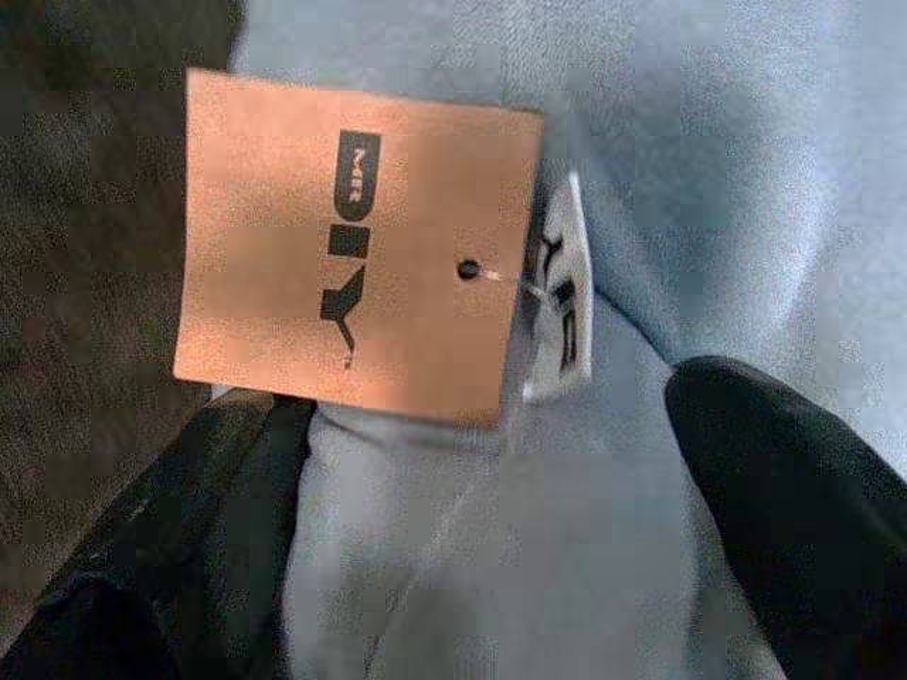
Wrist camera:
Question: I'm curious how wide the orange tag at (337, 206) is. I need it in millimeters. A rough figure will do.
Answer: 47

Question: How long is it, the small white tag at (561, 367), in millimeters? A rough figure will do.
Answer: 30

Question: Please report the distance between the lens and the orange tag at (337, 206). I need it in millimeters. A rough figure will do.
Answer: 79

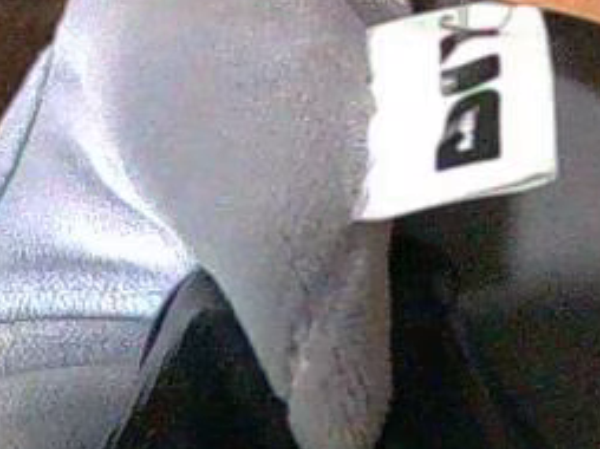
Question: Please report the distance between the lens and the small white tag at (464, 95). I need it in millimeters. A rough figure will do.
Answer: 82

